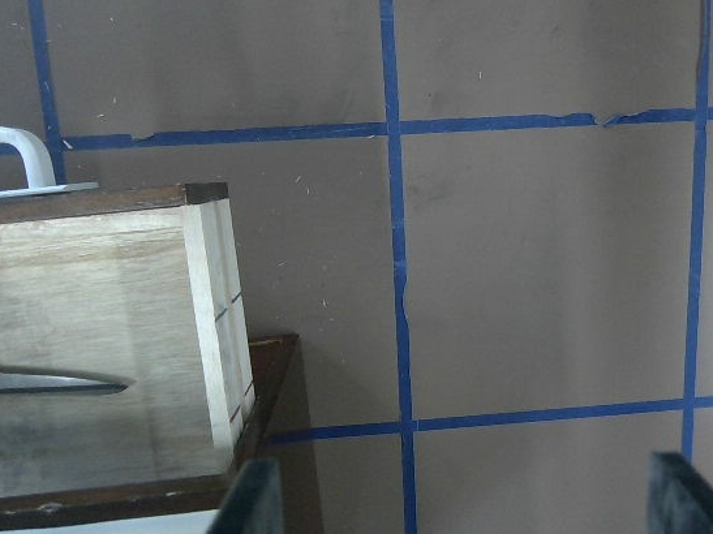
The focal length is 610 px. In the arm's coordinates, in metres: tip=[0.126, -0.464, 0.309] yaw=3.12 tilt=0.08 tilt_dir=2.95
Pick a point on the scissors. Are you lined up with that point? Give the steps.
Scissors: pixel (11, 383)
Going straight down, the gripper lands at: (400, 277)
Offset right in the image ≈ -0.216 m
Offset up in the image ≈ -0.028 m
Image right, in the arm's axes = (cos(yaw), sin(yaw)) = (cos(3.12), sin(3.12)) = (-1.000, 0.022)
Image up, in the arm's axes = (-sin(yaw), cos(yaw)) = (-0.022, -1.000)
Move = offset right · image right + offset up · image up = -0.216 · (-1.000, 0.022) + (-0.028) · (-0.022, -1.000) = (0.217, 0.023) m
Target = tip + move = (0.126, -0.464) + (0.217, 0.023) = (0.343, -0.441) m
Length of the move = √(0.217² + 0.023²) = 0.218 m
Lined up (within 0.02 m)? 0.218 ≥ 0.02, so no
